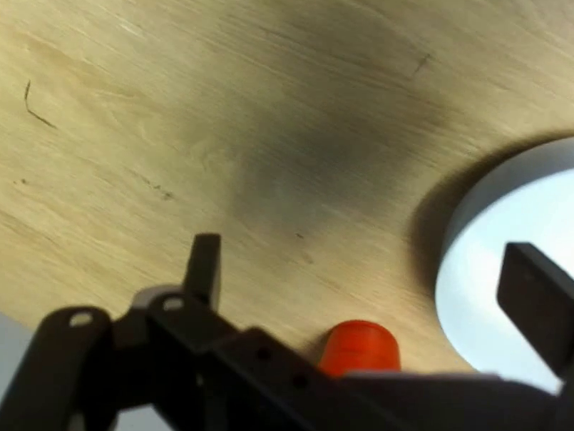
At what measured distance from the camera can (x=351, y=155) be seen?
0.37 meters

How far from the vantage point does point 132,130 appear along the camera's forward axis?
1.283 feet

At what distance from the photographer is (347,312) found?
1.457 ft

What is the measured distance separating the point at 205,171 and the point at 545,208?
0.780ft

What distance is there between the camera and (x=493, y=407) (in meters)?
0.09

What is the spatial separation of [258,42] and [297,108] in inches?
1.98

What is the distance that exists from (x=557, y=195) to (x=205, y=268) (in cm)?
29.4

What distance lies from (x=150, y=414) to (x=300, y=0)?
0.69 metres

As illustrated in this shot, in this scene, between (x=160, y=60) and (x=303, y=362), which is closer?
(x=303, y=362)

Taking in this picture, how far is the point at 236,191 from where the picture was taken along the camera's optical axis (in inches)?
15.80

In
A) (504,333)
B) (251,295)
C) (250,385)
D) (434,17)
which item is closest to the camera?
(250,385)

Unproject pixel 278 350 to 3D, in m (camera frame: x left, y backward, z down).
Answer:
(0.002, -0.094, 0.024)

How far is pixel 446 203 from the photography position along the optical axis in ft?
1.22

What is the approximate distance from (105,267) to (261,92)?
0.766ft

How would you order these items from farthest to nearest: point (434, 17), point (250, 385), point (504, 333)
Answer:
point (504, 333) > point (434, 17) > point (250, 385)

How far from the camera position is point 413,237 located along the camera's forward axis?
391mm

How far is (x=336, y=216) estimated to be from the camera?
1.298 feet

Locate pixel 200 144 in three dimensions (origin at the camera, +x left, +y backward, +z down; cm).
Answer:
(6.5, -38.6, -5.3)

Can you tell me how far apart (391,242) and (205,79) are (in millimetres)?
180

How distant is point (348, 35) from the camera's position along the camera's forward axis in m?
0.32

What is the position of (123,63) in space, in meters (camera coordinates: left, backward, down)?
(0.117, -0.363, -0.108)

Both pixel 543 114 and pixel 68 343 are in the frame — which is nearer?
pixel 68 343

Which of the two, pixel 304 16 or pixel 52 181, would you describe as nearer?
pixel 304 16
